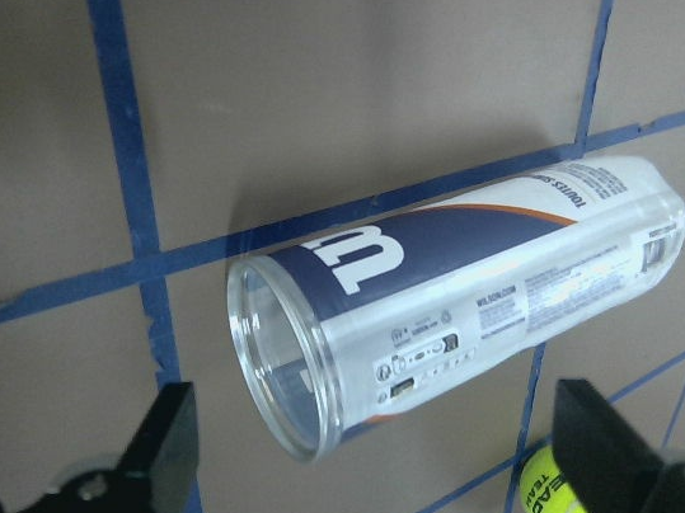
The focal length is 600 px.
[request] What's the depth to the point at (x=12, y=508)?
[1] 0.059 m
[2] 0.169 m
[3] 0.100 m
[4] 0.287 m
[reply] 3
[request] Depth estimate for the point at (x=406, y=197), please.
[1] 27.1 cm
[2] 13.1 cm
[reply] 1
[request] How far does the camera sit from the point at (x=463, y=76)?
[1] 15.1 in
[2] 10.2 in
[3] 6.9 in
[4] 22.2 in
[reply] 2
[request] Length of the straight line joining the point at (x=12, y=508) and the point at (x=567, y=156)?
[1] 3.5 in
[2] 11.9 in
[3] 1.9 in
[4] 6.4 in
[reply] 2
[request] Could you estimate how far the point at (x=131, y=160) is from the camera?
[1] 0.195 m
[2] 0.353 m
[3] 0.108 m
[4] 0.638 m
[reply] 1
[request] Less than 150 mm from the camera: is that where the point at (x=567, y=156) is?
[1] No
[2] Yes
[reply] 1
